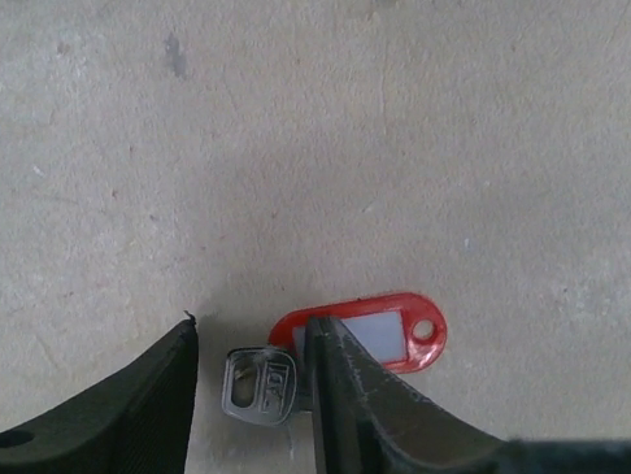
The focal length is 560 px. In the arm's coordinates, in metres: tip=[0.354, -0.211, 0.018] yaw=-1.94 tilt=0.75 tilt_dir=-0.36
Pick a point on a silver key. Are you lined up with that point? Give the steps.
Silver key: pixel (260, 368)
Spot straight below the gripper: (261, 320)
Error right in the image ~ -0.001 m
Error up in the image ~ -0.012 m
Image right, in the arm's axes = (cos(yaw), sin(yaw)) = (cos(-1.94), sin(-1.94)) = (-0.361, -0.933)
Image up, in the arm's axes = (-sin(yaw), cos(yaw)) = (0.933, -0.361)
Move = error right * image right + error up * image up = -0.001 * (-0.361, -0.933) + (-0.012) * (0.933, -0.361) = (-0.011, 0.005) m
New position = tip + move = (0.354, -0.211) + (-0.011, 0.005) = (0.343, -0.206) m
Distance to move = sqrt((-0.011)**2 + 0.005**2) = 0.012 m
Lined up (within 0.02 m)? 0.012 < 0.02, so yes
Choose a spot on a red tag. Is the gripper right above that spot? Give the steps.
Red tag: pixel (394, 320)
Spot straight below the gripper: (261, 320)
Error right in the image ~ 0.036 m
Error up in the image ~ 0.001 m
Image right, in the arm's axes = (cos(yaw), sin(yaw)) = (cos(-1.94), sin(-1.94)) = (-0.361, -0.933)
Image up, in the arm's axes = (-sin(yaw), cos(yaw)) = (0.933, -0.361)
Move = error right * image right + error up * image up = 0.036 * (-0.361, -0.933) + 0.001 * (0.933, -0.361) = (-0.012, -0.034) m
New position = tip + move = (0.354, -0.211) + (-0.012, -0.034) = (0.342, -0.245) m
Distance to move = sqrt((-0.012)**2 + (-0.034)**2) = 0.036 m
Lined up (within 0.02 m)? 0.036 >= 0.02, so no
